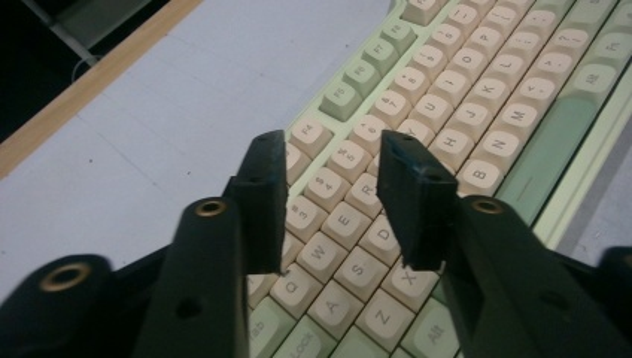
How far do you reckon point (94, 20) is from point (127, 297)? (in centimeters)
~163.3 cm
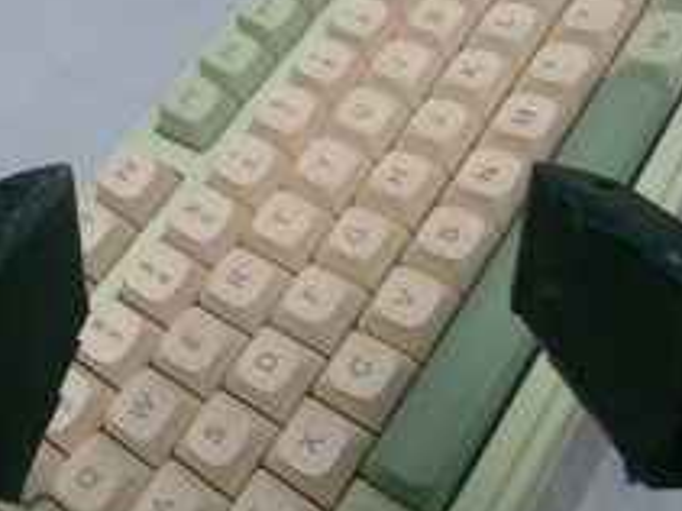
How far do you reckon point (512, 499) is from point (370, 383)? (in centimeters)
~3.6 cm
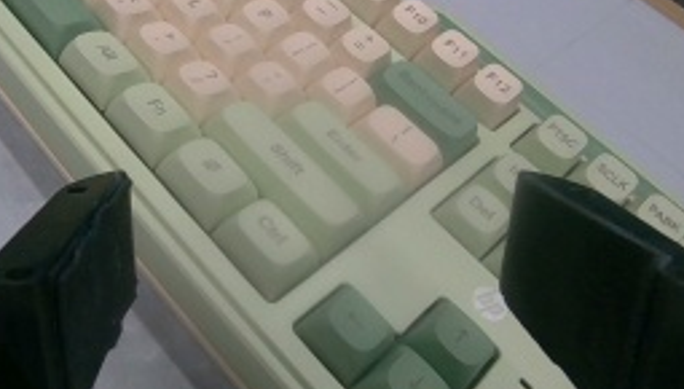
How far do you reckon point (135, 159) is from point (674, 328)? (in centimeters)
~12.1 cm
